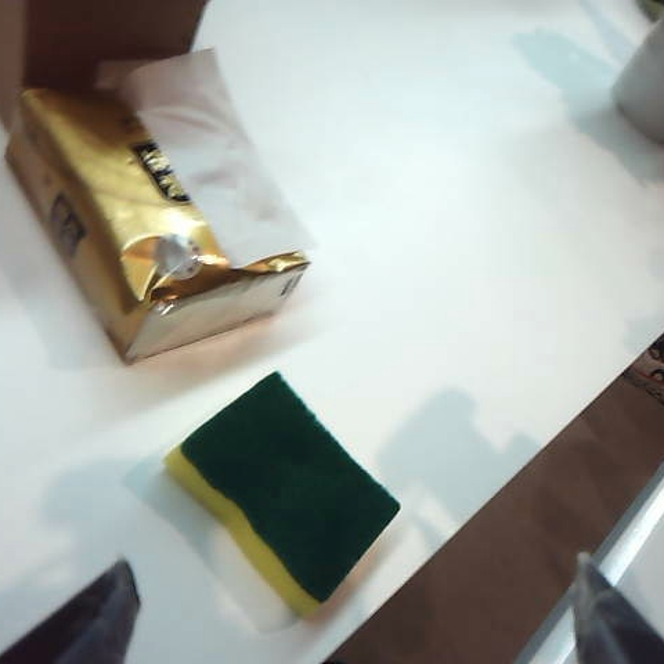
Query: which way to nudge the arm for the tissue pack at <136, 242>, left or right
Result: left
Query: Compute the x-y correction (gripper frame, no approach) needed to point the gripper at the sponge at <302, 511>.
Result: left: 4.8 centimeters and down: 14.7 centimeters
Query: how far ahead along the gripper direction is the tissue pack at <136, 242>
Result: 21.8 centimeters
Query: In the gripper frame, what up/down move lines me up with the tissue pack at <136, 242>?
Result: down: 2.8 centimeters
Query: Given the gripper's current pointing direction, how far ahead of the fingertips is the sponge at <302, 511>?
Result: 16.3 centimeters
